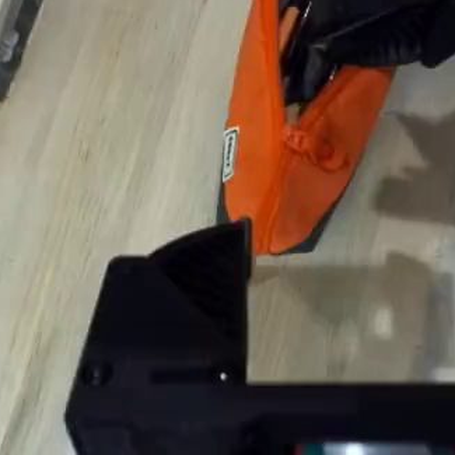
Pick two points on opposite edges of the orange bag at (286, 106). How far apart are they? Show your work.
Actual size ≈ 10.0 cm
Endpoints: (232, 92), (372, 129)
Size in pixels = √((372 − 232)² + (129 − 92)²) = 145 px
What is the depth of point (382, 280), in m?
0.383
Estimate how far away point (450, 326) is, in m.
0.374
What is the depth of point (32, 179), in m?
0.415
